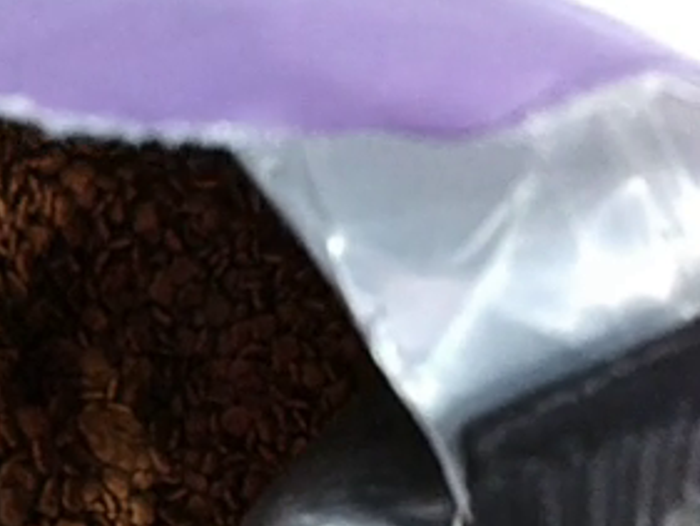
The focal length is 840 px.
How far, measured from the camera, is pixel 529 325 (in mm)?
55

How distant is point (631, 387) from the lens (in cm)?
5.3

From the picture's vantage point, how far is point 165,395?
0.194 metres

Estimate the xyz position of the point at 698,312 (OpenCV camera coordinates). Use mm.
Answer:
(24, 3, 54)

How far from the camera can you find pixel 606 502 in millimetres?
54

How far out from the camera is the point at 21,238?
0.178m

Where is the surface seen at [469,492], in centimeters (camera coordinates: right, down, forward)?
(0.8, 1.6, 5.8)

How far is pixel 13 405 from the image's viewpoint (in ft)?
0.536

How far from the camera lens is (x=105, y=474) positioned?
0.172m

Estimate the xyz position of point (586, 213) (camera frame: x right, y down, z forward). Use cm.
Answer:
(1.5, -0.3, 5.3)

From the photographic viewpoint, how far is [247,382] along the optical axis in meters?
0.207

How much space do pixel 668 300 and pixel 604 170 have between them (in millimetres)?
10

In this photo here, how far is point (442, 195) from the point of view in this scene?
0.052 metres

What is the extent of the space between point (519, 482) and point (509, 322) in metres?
0.011

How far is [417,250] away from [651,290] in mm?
16
